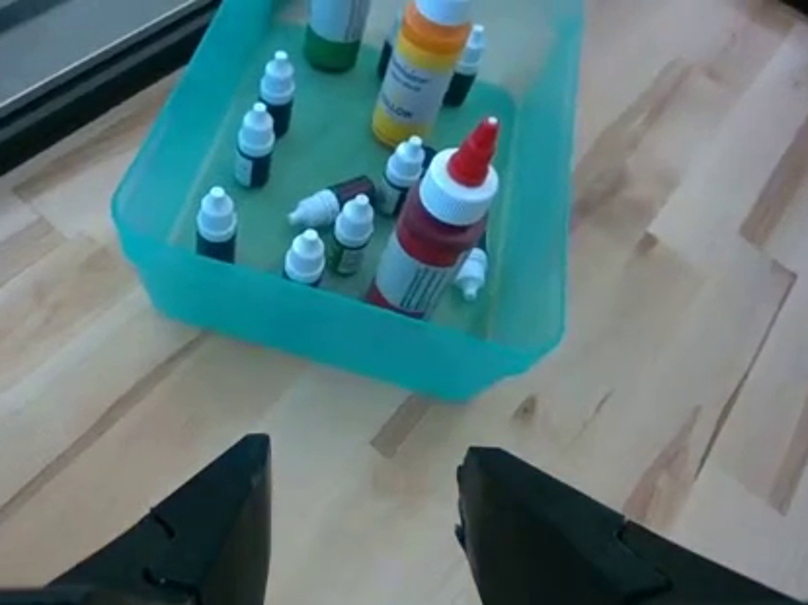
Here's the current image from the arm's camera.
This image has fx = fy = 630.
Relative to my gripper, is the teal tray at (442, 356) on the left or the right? right
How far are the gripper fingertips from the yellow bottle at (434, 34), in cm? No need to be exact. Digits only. 27
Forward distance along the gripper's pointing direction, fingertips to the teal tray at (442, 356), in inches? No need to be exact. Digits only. 6
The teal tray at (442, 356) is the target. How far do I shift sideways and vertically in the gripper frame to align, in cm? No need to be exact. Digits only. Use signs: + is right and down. (4, 3)
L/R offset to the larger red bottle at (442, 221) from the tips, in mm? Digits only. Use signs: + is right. 38
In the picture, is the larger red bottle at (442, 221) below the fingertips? no
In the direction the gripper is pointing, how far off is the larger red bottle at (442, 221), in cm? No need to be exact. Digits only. 15
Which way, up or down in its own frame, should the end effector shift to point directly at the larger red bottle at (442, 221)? up
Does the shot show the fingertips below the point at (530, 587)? no
